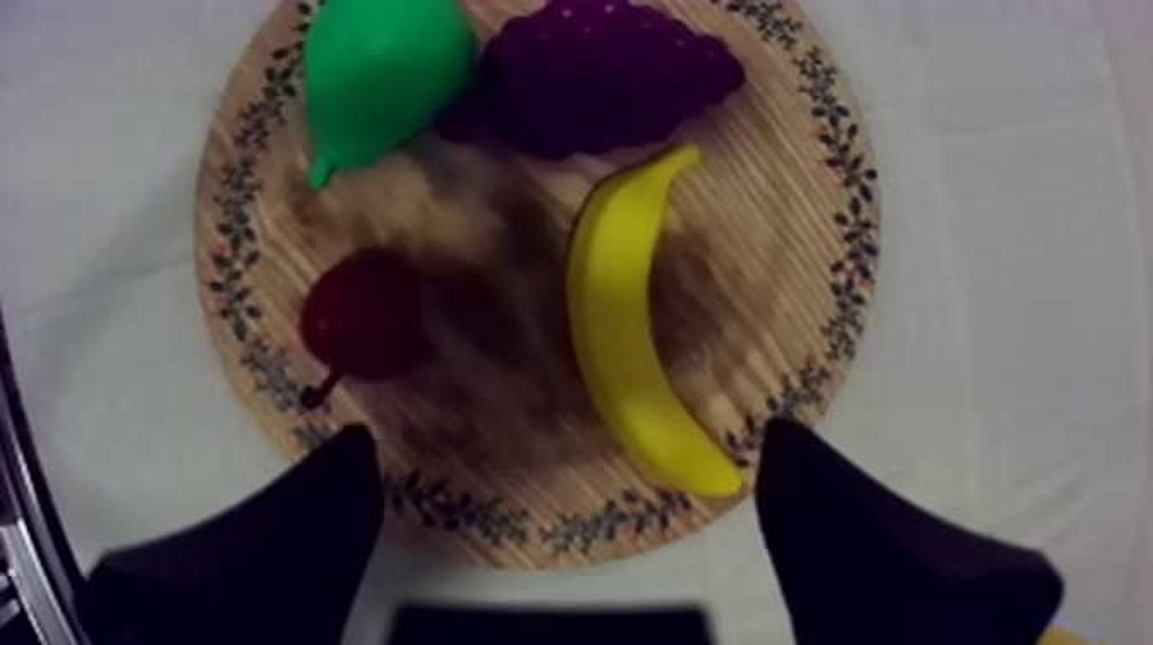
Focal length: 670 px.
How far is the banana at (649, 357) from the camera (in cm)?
26.9
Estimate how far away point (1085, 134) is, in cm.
32.3
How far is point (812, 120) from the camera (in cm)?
28.3
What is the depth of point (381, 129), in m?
0.23
